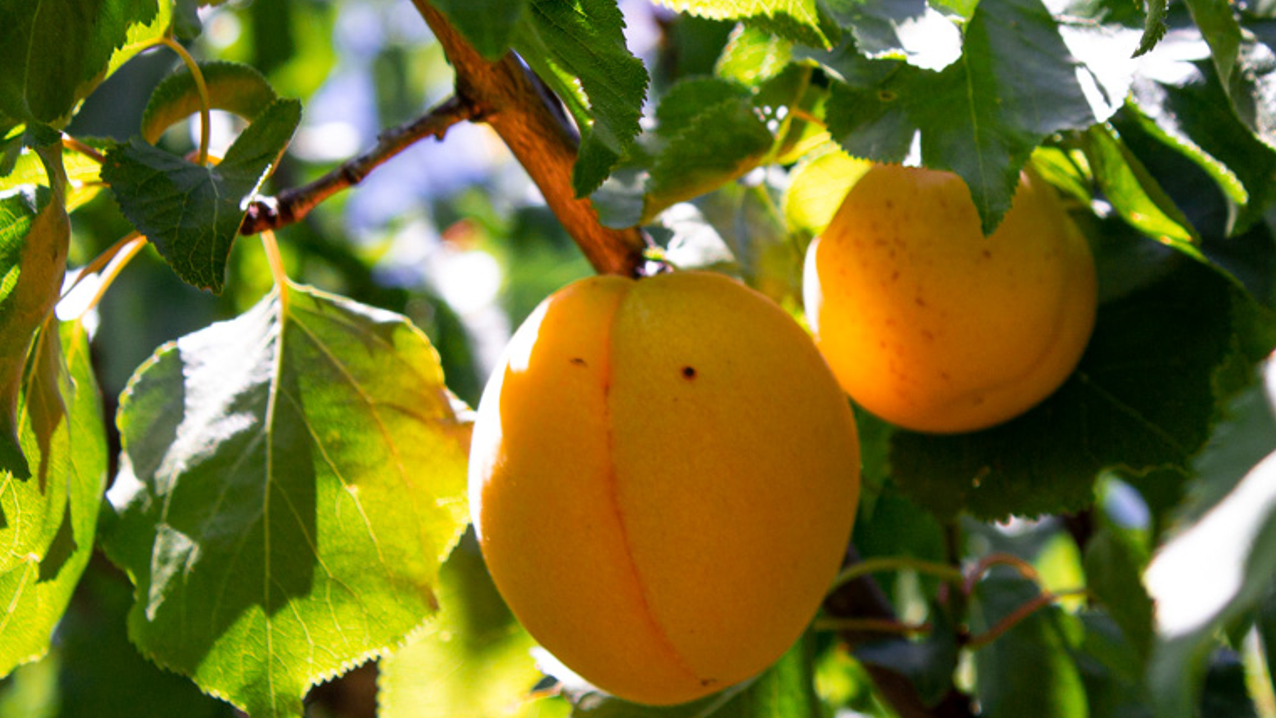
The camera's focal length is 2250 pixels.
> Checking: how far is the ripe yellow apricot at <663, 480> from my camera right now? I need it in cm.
29 centimetres
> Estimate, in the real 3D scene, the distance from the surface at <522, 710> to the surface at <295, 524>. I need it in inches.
2 inches
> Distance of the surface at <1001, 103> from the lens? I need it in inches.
12 inches
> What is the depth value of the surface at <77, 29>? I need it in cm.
29 centimetres
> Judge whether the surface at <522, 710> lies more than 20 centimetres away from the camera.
Yep
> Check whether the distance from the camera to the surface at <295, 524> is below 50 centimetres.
Yep
